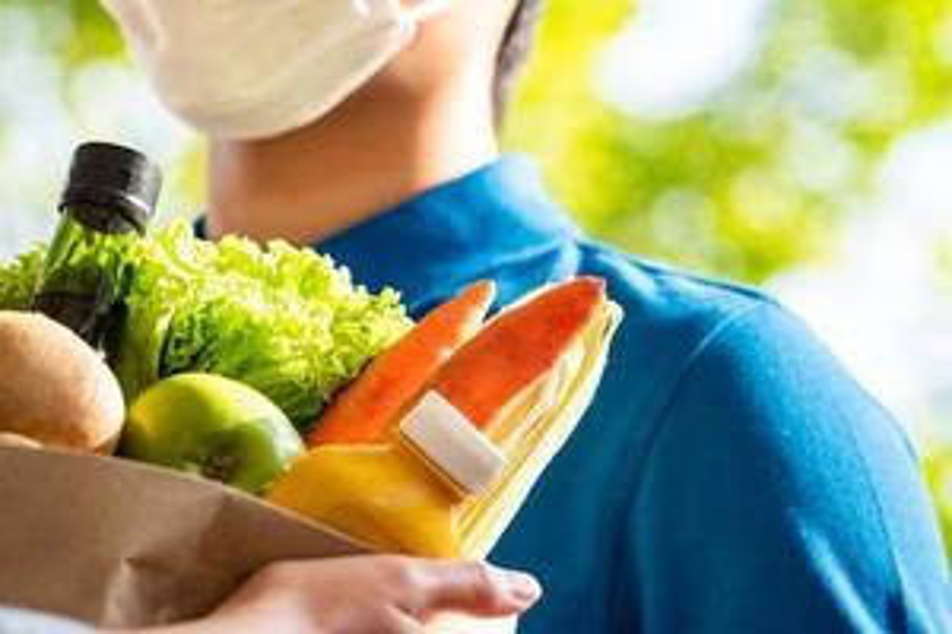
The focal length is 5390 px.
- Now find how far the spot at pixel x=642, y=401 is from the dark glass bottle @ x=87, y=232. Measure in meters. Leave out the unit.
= 0.5
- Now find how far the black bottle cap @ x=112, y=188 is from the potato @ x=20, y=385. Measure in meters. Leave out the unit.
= 0.2
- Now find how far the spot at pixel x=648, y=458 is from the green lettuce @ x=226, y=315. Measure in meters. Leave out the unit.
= 0.5
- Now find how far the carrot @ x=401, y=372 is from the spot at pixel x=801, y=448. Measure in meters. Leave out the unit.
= 0.5
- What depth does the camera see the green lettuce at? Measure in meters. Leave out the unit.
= 1.9
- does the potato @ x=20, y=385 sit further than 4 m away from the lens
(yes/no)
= no
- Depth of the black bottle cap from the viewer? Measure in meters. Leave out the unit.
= 2.0
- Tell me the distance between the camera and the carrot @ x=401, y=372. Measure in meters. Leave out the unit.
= 1.9
